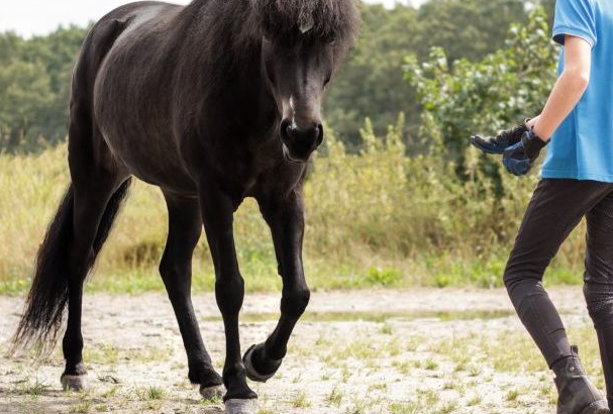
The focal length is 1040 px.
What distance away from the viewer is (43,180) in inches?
583

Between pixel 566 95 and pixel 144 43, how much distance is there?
3175 mm

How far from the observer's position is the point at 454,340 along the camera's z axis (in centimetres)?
768

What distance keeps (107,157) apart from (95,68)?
25.1 inches

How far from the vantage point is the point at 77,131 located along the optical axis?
274 inches

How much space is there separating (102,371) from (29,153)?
1055cm

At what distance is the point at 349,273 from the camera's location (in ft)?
40.1

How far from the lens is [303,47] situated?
467 cm

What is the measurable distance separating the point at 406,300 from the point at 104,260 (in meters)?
3.98

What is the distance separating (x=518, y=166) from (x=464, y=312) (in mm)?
5707

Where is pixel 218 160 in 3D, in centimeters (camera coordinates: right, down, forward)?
(-44, -24, 526)

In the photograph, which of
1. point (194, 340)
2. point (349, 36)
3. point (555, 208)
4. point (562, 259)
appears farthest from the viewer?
point (562, 259)

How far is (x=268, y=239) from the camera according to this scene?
13613 millimetres

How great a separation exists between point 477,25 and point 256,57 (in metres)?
60.8

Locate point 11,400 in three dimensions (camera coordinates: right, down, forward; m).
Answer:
(-1.61, 1.06, 5.79)

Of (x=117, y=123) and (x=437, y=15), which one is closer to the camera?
(x=117, y=123)

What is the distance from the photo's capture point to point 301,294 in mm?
5314

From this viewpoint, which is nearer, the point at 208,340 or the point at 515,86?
the point at 208,340

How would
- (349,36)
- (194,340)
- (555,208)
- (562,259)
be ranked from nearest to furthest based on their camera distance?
(555,208) → (349,36) → (194,340) → (562,259)

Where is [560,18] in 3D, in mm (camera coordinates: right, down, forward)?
(970, -718, 3905)

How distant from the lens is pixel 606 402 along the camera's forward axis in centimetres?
396

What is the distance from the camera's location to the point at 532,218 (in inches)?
162
